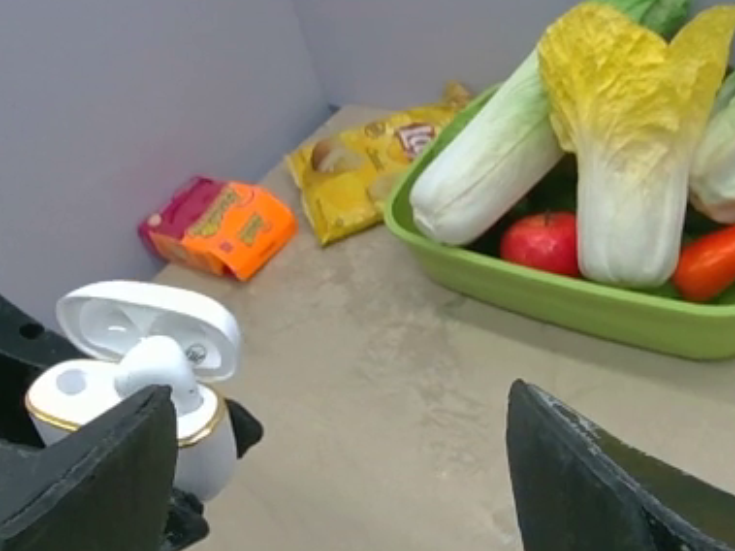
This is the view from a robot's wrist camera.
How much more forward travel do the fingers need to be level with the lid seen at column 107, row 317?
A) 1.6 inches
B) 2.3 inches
A)
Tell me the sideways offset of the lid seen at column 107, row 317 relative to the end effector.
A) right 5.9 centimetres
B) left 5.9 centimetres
B)
